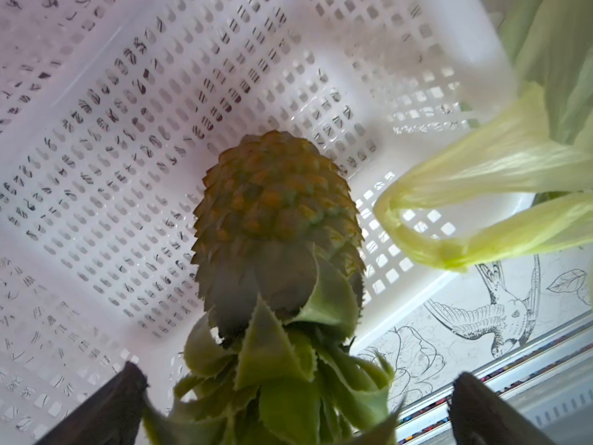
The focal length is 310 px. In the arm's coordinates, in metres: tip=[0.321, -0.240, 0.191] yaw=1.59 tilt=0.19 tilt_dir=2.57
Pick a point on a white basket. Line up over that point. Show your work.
White basket: pixel (105, 54)
Spot straight below the gripper: (275, 207)
Offset right in the picture ≈ -0.112 m
Offset up in the picture ≈ 0.108 m
Picture right, in the arm's axes = (cos(yaw), sin(yaw)) = (cos(1.59), sin(1.59)) = (-0.019, 1.000)
Picture up, in the arm's axes = (-sin(yaw), cos(yaw)) = (-1.000, -0.019)
Move = offset right · picture right + offset up · picture up = -0.112 · (-0.019, 1.000) + 0.108 · (-1.000, -0.019) = (-0.106, -0.114) m
New position = tip + move = (0.321, -0.240) + (-0.106, -0.114) = (0.215, -0.354) m
Distance to move = √((-0.106)² + (-0.114)²) = 0.156 m
Lined up before the move (within 0.02 m)? 0.156 ≥ 0.02, so no
